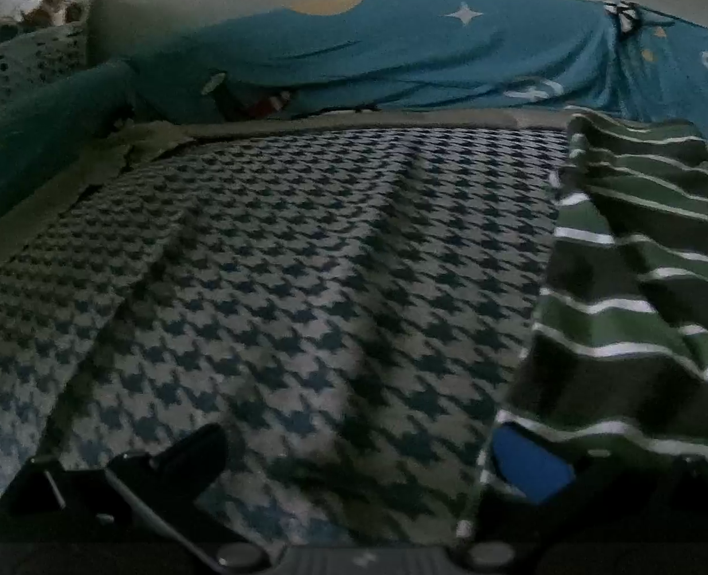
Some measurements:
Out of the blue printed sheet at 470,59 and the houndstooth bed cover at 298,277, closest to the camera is the houndstooth bed cover.
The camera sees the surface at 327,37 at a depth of forty-eight centimetres.
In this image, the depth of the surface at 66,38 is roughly fifty-two centimetres.
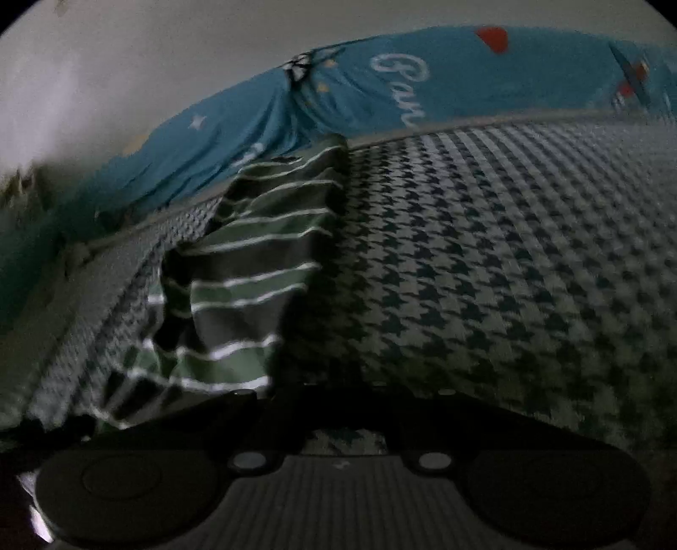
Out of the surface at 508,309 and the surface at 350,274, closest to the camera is the surface at 508,309.
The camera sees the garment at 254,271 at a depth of twenty-six centimetres.
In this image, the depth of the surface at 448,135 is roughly thirty-seven centimetres.
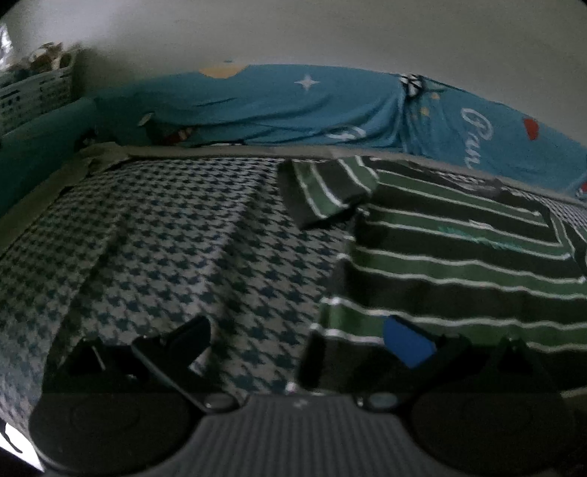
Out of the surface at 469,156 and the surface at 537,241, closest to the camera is the surface at 537,241.
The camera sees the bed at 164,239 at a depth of thirty centimetres.
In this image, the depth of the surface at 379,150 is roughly forty-nine centimetres.
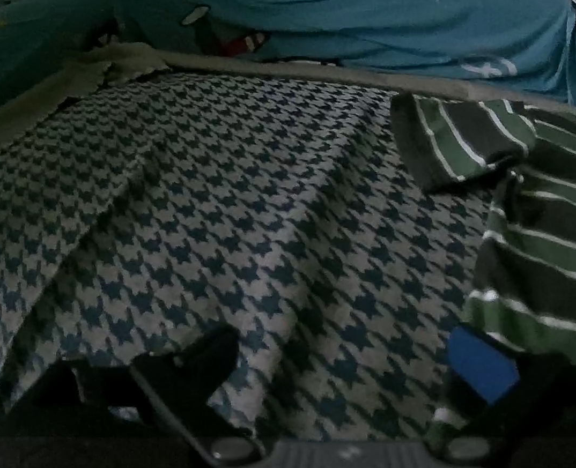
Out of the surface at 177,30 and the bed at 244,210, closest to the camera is the bed at 244,210.
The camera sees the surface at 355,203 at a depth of twenty-eight centimetres.
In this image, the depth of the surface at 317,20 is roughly forty-eight centimetres.
